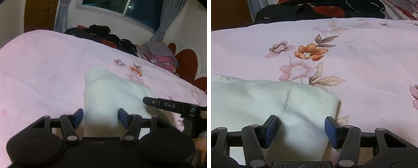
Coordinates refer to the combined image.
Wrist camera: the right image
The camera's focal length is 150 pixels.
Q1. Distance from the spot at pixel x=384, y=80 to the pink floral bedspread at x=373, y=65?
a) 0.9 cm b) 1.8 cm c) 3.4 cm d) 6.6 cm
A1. c

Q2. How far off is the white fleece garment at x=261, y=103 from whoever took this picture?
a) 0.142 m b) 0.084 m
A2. a

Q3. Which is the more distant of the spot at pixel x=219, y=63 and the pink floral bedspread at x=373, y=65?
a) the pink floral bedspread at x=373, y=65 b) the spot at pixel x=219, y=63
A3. b

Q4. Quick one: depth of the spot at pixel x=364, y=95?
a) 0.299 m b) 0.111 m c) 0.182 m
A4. c

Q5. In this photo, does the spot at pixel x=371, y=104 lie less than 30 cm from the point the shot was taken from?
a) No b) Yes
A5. b

